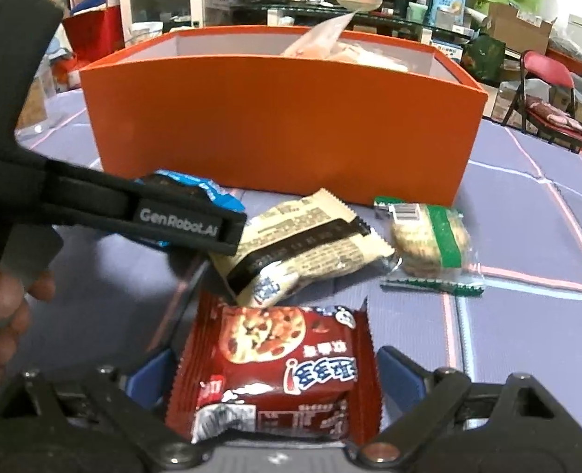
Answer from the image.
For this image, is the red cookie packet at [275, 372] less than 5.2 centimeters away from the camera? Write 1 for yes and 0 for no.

0

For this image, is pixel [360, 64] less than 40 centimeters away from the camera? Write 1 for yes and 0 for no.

1

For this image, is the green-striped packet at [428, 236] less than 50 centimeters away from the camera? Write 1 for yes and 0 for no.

1

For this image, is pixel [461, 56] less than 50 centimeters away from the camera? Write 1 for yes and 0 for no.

0

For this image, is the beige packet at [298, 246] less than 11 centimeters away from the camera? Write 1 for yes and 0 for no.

0

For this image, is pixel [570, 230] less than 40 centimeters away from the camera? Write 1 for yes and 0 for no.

1

